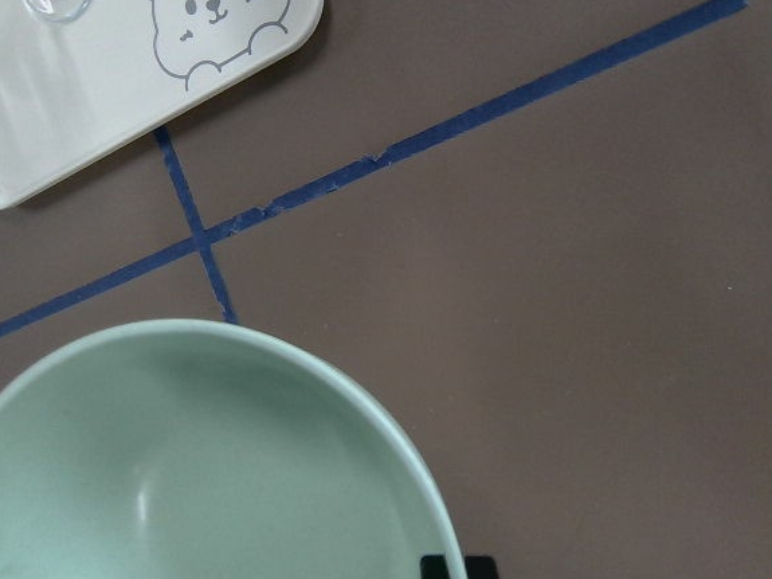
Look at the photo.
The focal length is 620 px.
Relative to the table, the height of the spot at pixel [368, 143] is zero centimetres.
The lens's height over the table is thirty-three centimetres.
